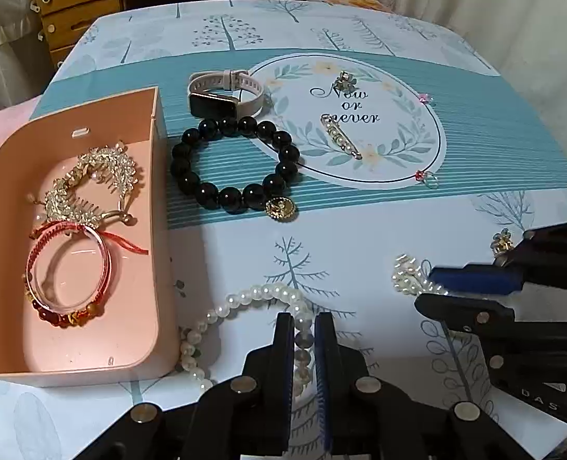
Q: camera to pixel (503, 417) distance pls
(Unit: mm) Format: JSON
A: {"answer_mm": 143}
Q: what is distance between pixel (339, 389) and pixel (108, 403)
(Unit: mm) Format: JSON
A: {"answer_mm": 131}
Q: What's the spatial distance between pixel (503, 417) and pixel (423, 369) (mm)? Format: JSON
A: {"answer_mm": 74}
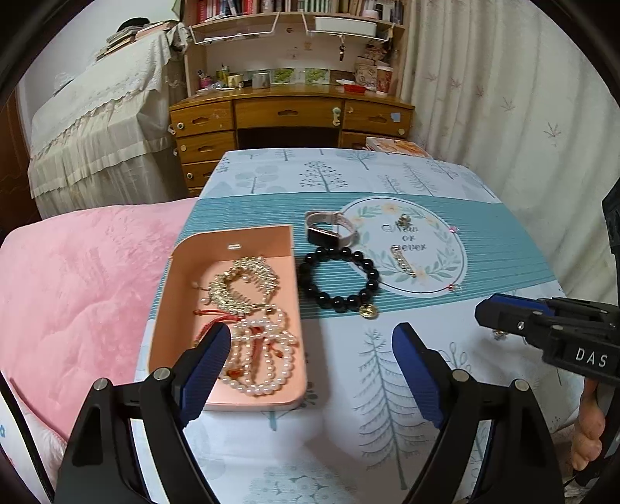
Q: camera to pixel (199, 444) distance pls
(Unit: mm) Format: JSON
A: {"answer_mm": 143}
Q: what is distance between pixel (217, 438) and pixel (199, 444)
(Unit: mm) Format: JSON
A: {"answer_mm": 18}
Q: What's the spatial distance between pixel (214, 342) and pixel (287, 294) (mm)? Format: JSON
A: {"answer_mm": 153}
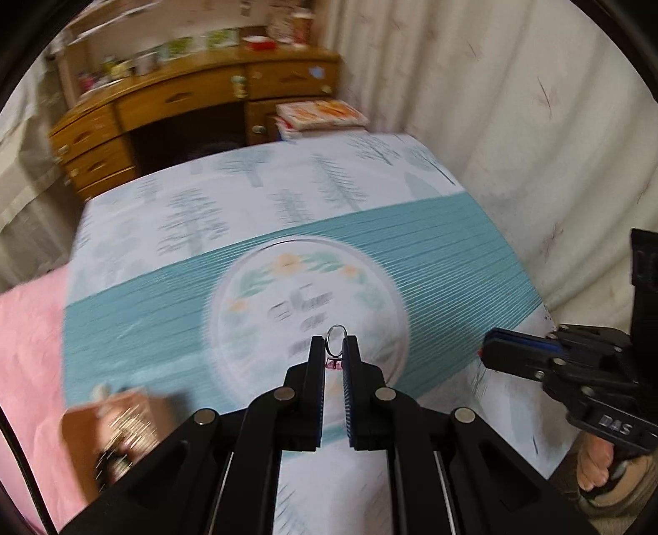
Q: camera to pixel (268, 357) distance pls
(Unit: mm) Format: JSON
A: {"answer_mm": 220}
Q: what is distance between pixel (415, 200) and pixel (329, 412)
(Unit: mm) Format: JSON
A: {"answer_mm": 311}
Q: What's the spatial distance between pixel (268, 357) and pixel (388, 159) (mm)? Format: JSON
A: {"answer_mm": 373}
